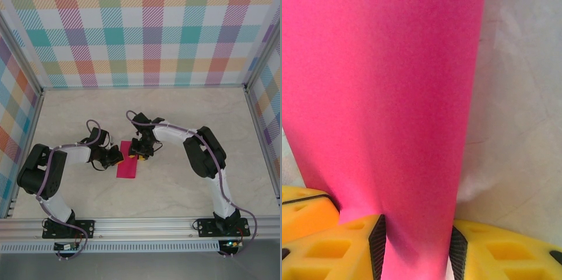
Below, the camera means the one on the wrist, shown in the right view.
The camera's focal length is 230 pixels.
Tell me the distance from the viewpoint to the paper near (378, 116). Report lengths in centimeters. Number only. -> 6.9
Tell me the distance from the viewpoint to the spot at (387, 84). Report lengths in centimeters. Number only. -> 6.2
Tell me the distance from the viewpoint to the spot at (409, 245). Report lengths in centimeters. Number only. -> 9.0
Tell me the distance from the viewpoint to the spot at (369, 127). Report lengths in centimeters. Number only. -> 7.3
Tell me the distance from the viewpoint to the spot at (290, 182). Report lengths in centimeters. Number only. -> 12.8
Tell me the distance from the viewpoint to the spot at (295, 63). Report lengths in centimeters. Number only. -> 7.7
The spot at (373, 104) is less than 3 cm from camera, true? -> No
